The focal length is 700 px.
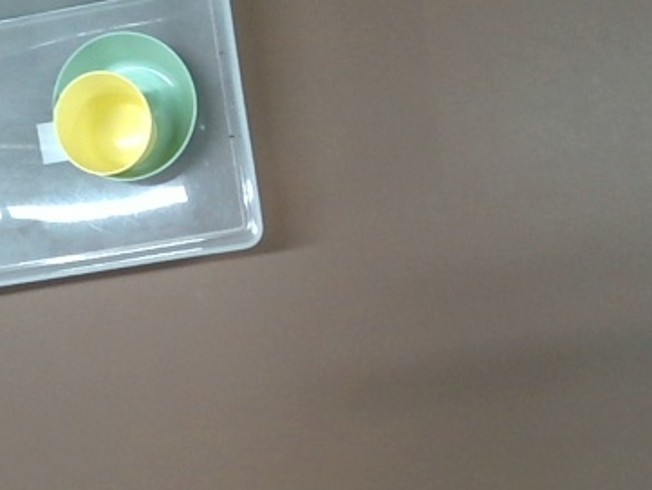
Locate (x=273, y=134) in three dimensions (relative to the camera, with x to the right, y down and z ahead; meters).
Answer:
(-0.048, -0.095, 0.628)

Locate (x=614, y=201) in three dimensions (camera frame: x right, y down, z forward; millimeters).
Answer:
(249, -35, 651)

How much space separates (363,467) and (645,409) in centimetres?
25.9

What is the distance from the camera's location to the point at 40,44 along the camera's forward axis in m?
0.610

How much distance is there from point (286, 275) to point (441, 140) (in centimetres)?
17.9

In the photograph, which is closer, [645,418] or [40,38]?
[40,38]

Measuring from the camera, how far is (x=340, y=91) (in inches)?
24.89

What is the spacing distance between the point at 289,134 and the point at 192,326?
19.0 cm

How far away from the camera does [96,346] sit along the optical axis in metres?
0.616

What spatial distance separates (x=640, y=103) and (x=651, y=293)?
164 mm

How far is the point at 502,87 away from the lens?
0.642m

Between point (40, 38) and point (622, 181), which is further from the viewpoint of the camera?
point (622, 181)

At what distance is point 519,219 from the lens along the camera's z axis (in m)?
0.645

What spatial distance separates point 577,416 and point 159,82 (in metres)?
0.476

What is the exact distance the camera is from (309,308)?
2.069ft

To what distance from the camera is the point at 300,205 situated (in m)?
0.630

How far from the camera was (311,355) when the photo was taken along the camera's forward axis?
63.1cm

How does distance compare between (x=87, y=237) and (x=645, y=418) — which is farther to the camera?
(x=645, y=418)

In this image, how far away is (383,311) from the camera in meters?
0.636

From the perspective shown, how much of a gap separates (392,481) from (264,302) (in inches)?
8.03

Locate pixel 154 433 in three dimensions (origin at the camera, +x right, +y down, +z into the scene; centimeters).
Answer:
(-15.8, 17.3, 62.0)
